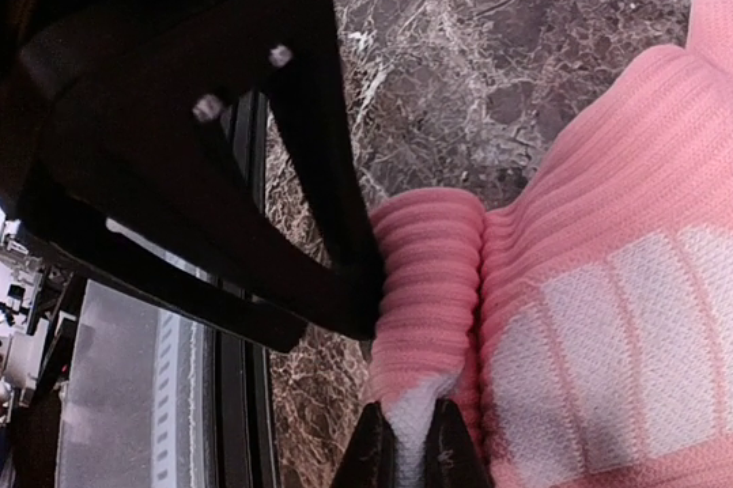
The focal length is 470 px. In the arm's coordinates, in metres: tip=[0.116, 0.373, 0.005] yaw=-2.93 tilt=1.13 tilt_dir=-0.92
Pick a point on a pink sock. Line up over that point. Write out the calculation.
Pink sock: at (664, 355)
Where the gripper would land: (455, 422)
Error right in the image ≈ 0.055 m
Error up in the image ≈ 0.008 m
Image right, in the arm's axes = (cos(yaw), sin(yaw)) = (cos(-2.93), sin(-2.93)) = (-0.978, -0.210)
Image up, in the arm's axes = (-sin(yaw), cos(yaw)) = (0.210, -0.978)
Move = error right * image right + error up * image up = 0.055 * (-0.978, -0.210) + 0.008 * (0.210, -0.978) = (-0.052, -0.019) m
Goal = tip + move = (0.116, 0.373) + (-0.052, -0.019) = (0.064, 0.354) m
Length of the move = sqrt((-0.052)^2 + (-0.019)^2) = 0.055 m
Lined up to begin with (within 0.02 m)? 0.055 >= 0.02, so no
